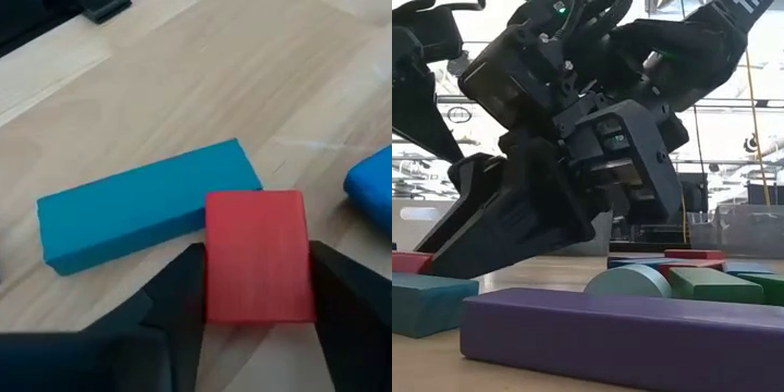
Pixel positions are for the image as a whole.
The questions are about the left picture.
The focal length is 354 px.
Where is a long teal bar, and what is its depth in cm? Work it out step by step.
Position in the image: (146, 216)
Endpoints: (40, 241), (254, 172)
Size in pixels = √((254 - 40)² + (241 - 172)²) = 225 px
Physical size ≈ 7.2 cm
Distance = focal length · physical size / size in pixels = 354 · 7.2 / 225 = 11.3 cm
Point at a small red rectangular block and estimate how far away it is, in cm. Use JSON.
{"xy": [257, 256], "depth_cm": 9.9}
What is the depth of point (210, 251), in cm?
10.0
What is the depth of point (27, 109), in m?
0.16
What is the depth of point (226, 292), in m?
0.10
